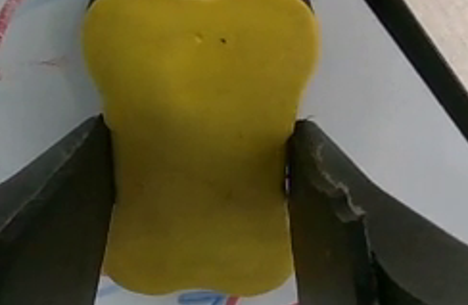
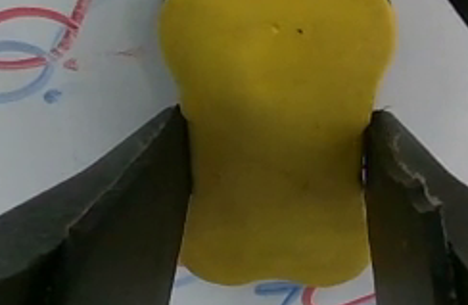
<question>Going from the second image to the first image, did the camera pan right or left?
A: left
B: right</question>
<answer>B</answer>
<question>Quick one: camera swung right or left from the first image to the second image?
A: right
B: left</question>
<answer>B</answer>
